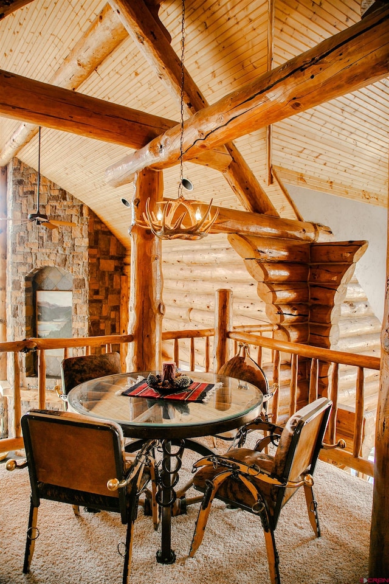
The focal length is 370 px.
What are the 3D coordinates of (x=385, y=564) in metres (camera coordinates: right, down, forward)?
(0.89, 1.27, 1.72)

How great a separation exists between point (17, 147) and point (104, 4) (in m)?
4.10

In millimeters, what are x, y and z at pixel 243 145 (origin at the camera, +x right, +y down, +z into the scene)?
(611, -1832, 4590)

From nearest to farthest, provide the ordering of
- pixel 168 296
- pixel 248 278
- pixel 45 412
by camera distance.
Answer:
1. pixel 45 412
2. pixel 248 278
3. pixel 168 296

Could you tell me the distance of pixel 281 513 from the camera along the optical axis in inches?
92.4

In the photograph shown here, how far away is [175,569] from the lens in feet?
6.03

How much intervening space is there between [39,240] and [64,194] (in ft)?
3.89

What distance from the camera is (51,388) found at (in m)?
8.50

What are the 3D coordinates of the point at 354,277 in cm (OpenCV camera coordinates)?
(257, -24, 591)

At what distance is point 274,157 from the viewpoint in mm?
4625

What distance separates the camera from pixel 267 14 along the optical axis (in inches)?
136

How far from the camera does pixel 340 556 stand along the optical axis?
76.5 inches

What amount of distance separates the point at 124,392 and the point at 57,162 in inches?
252

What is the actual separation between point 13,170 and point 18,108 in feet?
19.5

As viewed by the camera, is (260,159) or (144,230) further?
(260,159)

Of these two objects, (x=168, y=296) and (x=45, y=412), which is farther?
(x=168, y=296)

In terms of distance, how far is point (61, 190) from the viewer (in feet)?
27.2

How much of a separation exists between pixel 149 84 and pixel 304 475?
461cm

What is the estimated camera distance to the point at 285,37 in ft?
12.2

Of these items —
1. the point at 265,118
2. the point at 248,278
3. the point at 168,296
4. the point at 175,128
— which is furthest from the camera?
the point at 168,296

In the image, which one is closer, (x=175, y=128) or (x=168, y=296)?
(x=175, y=128)

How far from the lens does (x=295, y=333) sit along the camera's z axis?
5.28m

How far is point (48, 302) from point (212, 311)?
4351 mm
